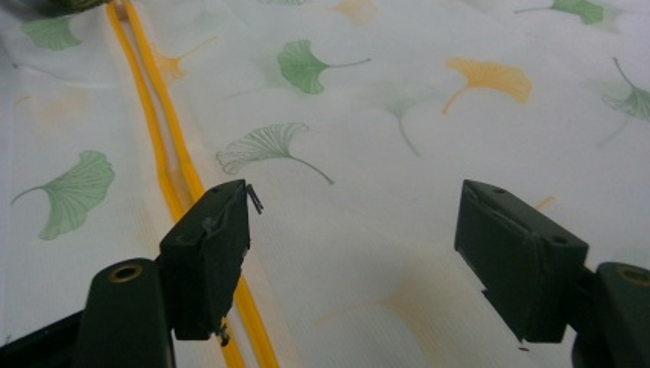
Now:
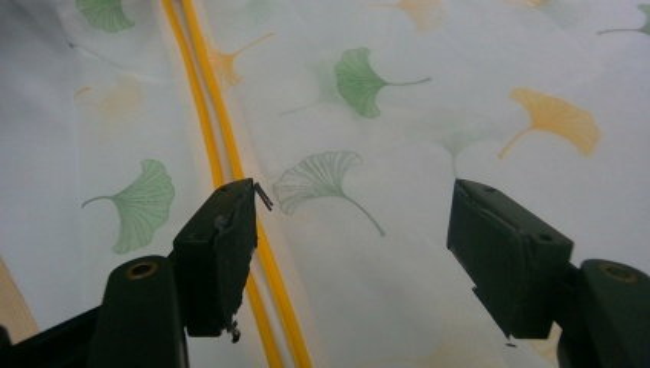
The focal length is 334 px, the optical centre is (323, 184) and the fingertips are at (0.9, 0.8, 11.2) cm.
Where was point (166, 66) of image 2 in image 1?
[111, 72]
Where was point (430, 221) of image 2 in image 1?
[381, 172]
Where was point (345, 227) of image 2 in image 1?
[293, 184]
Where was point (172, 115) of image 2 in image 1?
[115, 111]
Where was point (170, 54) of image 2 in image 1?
[117, 62]
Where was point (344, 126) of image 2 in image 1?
[288, 102]
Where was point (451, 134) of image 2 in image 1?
[394, 99]
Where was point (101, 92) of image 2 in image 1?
[43, 100]
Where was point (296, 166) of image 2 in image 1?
[242, 137]
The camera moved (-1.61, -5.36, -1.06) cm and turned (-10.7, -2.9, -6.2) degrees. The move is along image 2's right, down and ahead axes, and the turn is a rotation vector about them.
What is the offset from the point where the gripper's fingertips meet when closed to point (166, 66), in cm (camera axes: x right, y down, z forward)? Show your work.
Same point in image 1: (111, 72)
Lens distortion: small
With the camera's turn undone = (111, 72) rotated by (10.7, 2.9, 6.2) degrees = (133, -22)
Shift in y = -22 - 66 = -88 px
Pixels from centre = -22 - 184 = -206 px
Depth = (focal length × move down - pixels from centre × move ahead) / shift = (334 × (-5.36) - (-206) × (-1.06)) / (-88) = (-1790.24 - 218.36) / (-88) = -2008.6 / (-88) = 22.8 cm
Right of the camera = (x - centre x) × depth / focal length = (166 - 323) × 22.8 / 334 = -10.7 cm
Down from the camera = (y - centre y) × depth / focal length = (66 - 184) × 22.8 / 334 = -8.1 cm
Offset = (right, down, depth) - fingertips = (-10.7, -8.1, 22.8) - (0.9, 0.8, 11.2) = (-11.6, -8.9, 11.6) cm
Between the fingers? no
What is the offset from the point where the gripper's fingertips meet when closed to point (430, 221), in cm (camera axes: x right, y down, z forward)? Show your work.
Same point in image 1: (381, 172)
Lens distortion: small
With the camera's turn undone = (381, 172) rotated by (10.7, 2.9, 6.2) degrees = (405, 116)
Shift in y = 116 - 221 = -105 px
Pixels from centre = 116 - 184 = -68 px
Depth = (focal length × move down - pixels from centre × move ahead) / shift = (334 × (-5.36) - (-68) × (-1.06)) / (-105) = (-1790.24 - 72.08) / (-105) = -1862.32 / (-105) = 17.7 cm
Right of the camera = (x - centre x) × depth / focal length = (430 - 323) × 17.7 / 334 = 5.7 cm
Down from the camera = (y - centre y) × depth / focal length = (221 - 184) × 17.7 / 334 = 2.0 cm
Offset = (right, down, depth) - fingertips = (5.7, 2.0, 17.7) - (0.9, 0.8, 11.2) = (4.8, 1.2, 6.5) cm
Between the fingers? no
